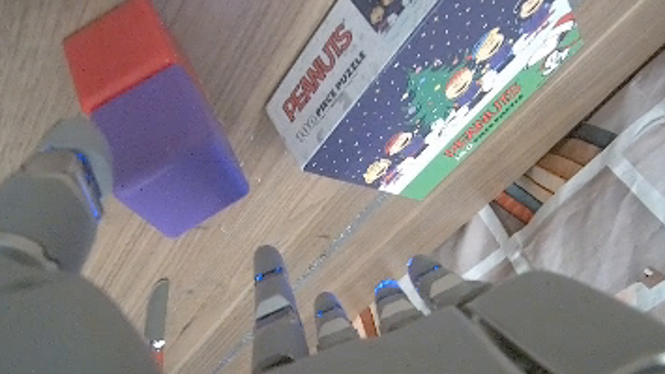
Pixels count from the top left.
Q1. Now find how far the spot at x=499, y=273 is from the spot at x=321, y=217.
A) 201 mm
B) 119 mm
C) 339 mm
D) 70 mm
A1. C

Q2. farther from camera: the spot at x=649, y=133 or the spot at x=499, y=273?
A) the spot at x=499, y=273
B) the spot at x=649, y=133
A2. A

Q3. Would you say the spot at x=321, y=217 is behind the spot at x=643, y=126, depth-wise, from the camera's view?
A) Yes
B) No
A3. B

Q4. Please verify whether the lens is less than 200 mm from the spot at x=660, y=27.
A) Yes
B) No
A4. B

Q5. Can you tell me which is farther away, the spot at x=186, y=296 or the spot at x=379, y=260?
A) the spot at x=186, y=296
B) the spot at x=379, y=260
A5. B

